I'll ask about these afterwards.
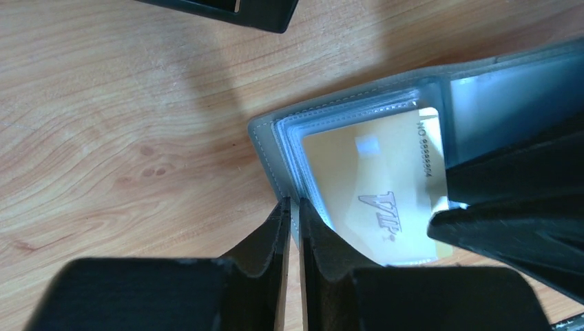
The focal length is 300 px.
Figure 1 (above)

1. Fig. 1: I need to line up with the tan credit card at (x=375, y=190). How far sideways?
Right by 3.6 centimeters
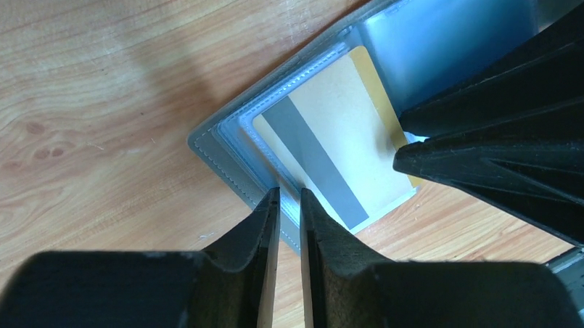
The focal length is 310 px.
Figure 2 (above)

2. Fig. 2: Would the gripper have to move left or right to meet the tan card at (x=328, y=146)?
Right
